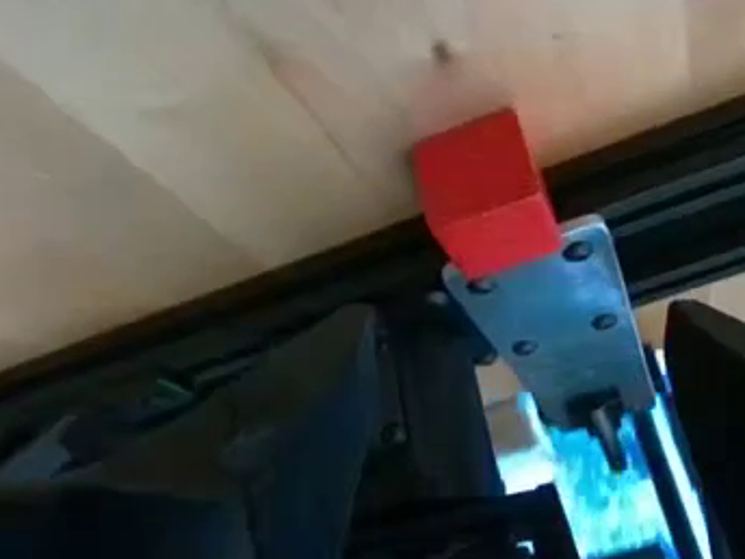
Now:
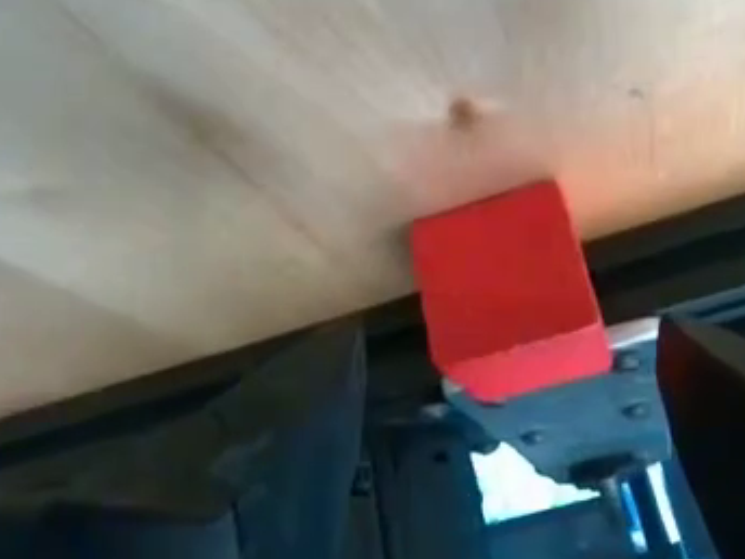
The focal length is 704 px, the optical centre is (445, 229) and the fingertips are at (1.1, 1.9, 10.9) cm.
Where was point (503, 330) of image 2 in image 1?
[477, 206]
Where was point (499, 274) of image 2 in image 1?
[473, 172]
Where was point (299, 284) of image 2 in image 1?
[337, 204]
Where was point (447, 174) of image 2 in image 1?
[435, 103]
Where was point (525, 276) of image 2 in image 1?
[492, 175]
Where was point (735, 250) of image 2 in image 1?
[652, 165]
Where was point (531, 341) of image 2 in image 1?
[496, 211]
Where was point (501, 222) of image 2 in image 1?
[475, 141]
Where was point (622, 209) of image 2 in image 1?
[565, 137]
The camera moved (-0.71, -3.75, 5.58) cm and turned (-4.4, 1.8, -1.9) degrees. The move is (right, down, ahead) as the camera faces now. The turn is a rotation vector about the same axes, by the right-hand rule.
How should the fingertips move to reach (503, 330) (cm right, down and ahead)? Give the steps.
In image 1: (477, 206)
Lens distortion: small
Without the rotation = (477, 206) rotated by (4.4, -1.8, 1.9) degrees = (457, 152)
Parallax in y = 152 − 330 = -178 px
Pixels from centre = 152 − 229 = -77 px
Depth = (focal length × move down − pixels from centre × move ahead) ÷ parallax = (704 × (-3.75) − (-77) × 5.58) ÷ (-178) = (-2640 − (-429.66)) ÷ (-178) = -2210.34 ÷ (-178) = 12.4 cm
Right of the camera = (x − centre x) × depth ÷ focal length = (503 − 445) × 12.4 ÷ 704 = 1.0 cm
Down from the camera = (y − centre y) × depth ÷ focal length = (330 − 229) × 12.4 ÷ 704 = 1.8 cm
Offset = (right, down, depth) − fingertips = (1.0, 1.8, 12.4) − (1.1, 1.9, 10.9) = (-0.1, -0.1, 1.5) cm
Between the fingers? maybe
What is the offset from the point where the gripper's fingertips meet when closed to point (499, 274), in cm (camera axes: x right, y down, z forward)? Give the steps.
In image 1: (473, 172)
Lens distortion: small
Without the rotation = (473, 172) rotated by (4.4, -1.8, 1.9) degrees = (454, 118)
Parallax in y = 118 − 274 = -156 px
Pixels from centre = 118 − 229 = -111 px
Depth = (focal length × move down − pixels from centre × move ahead) ÷ parallax = (704 × (-3.75) − (-111) × 5.58) ÷ (-156) = (-2640 − (-619.38)) ÷ (-156) = -2020.62 ÷ (-156) = 13.0 cm
Right of the camera = (x − centre x) × depth ÷ focal length = (499 − 445) × 13.0 ÷ 704 = 1.0 cm
Down from the camera = (y − centre y) × depth ÷ focal length = (274 − 229) × 13.0 ÷ 704 = 0.8 cm
Offset = (right, down, depth) − fingertips = (1.0, 0.8, 13.0) − (1.1, 1.9, 10.9) = (-0.1, -1.1, 2.1) cm
Between the fingers? no
